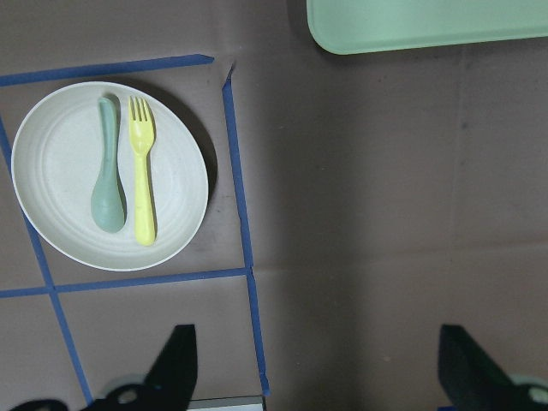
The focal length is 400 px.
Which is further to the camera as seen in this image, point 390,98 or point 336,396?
point 336,396

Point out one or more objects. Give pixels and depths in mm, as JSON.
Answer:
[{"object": "plate", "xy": [59, 171], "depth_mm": 433}]

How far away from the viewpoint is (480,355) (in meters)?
0.113

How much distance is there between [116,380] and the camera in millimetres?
536

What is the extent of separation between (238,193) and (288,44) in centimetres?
16.6

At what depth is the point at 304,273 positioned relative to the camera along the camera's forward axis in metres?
0.486

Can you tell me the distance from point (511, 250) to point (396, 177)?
0.176 meters

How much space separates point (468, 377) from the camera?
11.2 cm

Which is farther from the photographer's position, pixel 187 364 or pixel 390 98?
pixel 390 98

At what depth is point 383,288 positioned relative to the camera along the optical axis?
49.7 cm

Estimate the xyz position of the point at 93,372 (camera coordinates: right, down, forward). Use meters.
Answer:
(-0.250, 0.223, 0.532)

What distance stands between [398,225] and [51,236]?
39.3cm

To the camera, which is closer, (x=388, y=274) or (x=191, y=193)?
(x=191, y=193)

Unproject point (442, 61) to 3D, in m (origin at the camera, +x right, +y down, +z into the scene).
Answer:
(0.163, -0.146, 0.404)

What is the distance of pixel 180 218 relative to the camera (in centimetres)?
45.2

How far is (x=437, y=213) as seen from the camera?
1.519 feet

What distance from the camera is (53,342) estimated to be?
1.685 feet

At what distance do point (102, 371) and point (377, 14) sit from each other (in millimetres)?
543
